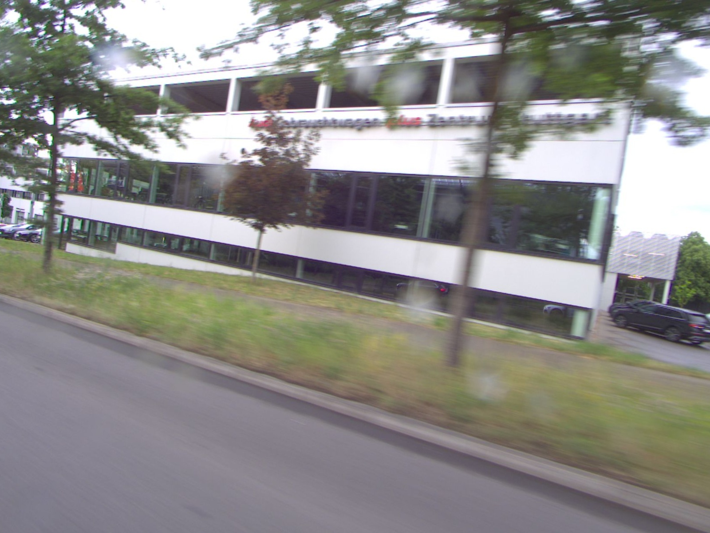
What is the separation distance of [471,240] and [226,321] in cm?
400

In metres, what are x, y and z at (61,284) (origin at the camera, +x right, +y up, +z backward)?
(-6.61, -0.39, -9.68)

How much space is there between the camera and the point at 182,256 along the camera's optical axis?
81.6 feet

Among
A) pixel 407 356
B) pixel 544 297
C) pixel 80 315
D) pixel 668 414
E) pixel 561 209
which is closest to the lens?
pixel 668 414

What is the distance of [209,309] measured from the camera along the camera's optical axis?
28.7 feet

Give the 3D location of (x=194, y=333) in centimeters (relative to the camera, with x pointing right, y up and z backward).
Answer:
(-249, -99, -669)

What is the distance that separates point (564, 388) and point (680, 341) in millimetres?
21913

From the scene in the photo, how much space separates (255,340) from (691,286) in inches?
3683

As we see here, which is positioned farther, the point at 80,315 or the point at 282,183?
the point at 282,183

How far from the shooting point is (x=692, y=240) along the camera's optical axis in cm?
8040

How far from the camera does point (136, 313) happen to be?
806 cm

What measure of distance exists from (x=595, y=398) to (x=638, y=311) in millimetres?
23182

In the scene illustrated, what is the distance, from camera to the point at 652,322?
78.3ft

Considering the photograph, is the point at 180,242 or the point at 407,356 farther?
the point at 180,242

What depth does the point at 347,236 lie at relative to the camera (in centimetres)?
1950

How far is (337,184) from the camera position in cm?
2275

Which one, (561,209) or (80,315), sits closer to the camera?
(80,315)

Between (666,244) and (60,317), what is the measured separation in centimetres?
5740

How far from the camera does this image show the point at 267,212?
16.4m

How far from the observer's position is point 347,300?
16.1 m

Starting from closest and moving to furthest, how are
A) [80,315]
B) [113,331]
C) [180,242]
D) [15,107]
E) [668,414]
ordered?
[668,414]
[113,331]
[80,315]
[15,107]
[180,242]

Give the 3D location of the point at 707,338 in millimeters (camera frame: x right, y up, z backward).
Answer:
(17480, -3461, -22113)

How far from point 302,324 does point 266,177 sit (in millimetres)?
11456
